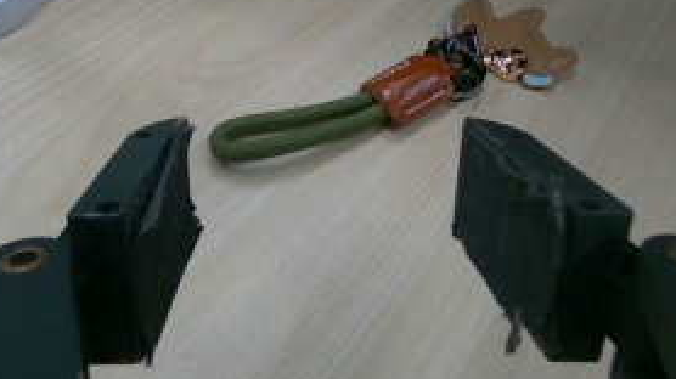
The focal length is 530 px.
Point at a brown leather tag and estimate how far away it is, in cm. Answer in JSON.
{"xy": [412, 88], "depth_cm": 20.9}
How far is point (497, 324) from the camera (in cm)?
15.8
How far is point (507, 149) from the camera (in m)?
0.089
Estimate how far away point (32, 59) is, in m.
0.233
